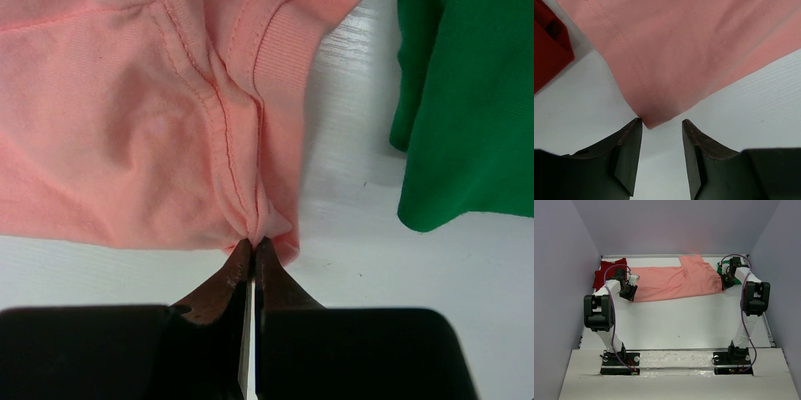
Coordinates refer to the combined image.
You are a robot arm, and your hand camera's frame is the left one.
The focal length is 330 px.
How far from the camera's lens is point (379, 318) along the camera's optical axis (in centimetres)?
3.3

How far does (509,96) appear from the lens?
3.44 inches

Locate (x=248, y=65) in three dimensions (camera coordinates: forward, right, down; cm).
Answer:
(11.5, -0.7, -4.8)

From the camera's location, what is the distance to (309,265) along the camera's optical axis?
0.580 ft

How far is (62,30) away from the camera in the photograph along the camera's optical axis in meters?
0.114

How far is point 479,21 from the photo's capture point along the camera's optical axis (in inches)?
3.11

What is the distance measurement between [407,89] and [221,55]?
67mm

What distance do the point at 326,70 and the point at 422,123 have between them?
0.150ft

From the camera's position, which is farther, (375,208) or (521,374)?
(521,374)

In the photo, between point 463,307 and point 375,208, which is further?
point 463,307

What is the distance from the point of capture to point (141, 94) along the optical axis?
12.3cm

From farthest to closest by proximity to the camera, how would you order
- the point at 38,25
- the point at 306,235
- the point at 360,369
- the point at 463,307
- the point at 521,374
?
1. the point at 521,374
2. the point at 463,307
3. the point at 306,235
4. the point at 38,25
5. the point at 360,369

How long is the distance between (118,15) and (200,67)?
31mm

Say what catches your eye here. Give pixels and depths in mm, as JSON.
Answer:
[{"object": "green shirt", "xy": [467, 108], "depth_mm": 91}]

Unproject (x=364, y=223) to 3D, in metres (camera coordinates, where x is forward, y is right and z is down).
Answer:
(0.163, 0.048, 0.010)

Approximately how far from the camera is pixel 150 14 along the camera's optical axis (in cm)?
10.8

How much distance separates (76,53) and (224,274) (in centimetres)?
9.4

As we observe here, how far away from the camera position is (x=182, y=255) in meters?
0.177
